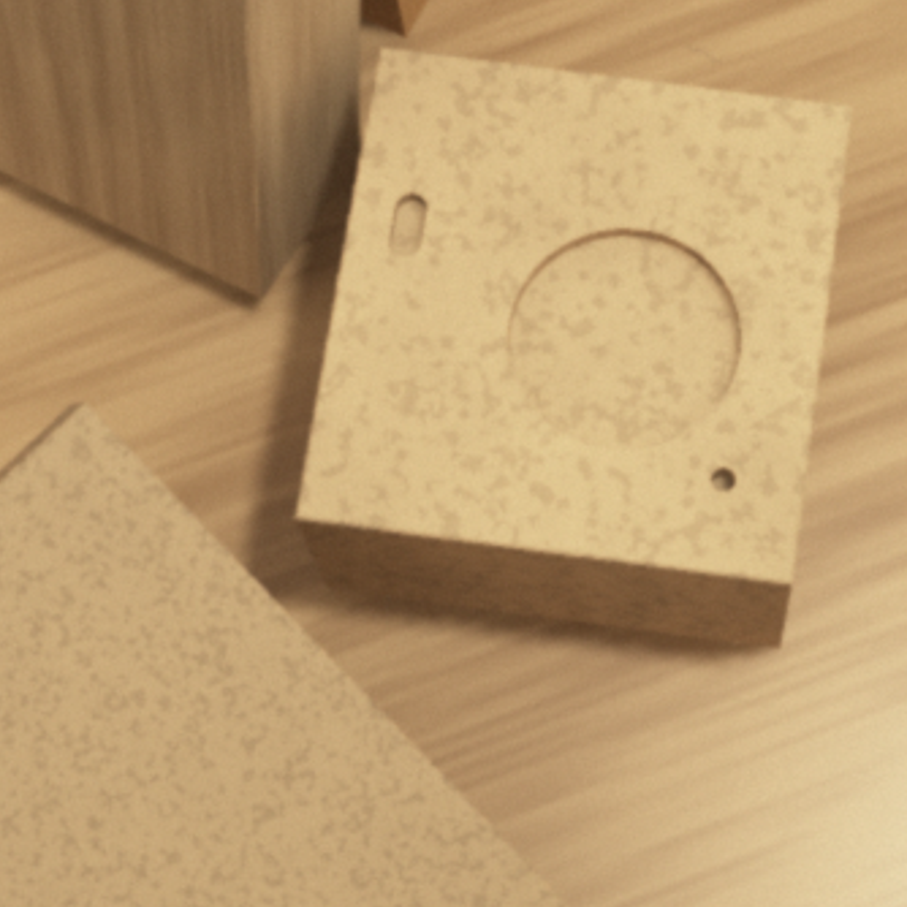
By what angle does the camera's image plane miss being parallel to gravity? 73°
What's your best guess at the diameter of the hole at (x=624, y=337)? 0.04 meters
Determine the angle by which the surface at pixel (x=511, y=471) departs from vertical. 90°
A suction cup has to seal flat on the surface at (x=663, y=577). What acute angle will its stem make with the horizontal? 2°
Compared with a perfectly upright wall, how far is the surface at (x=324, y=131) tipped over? 0°
